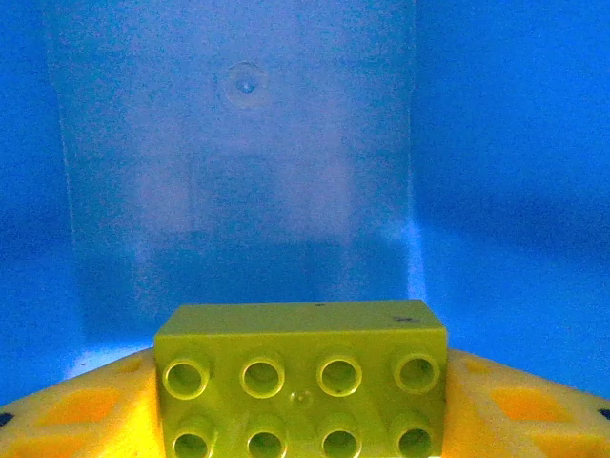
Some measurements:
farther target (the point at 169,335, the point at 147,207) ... the point at 147,207
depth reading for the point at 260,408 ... 8.1 cm
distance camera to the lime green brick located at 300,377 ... 8.1 cm
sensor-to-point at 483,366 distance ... 7.9 cm
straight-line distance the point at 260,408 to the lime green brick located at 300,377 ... 1.1 cm
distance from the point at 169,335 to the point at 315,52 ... 10.6 cm
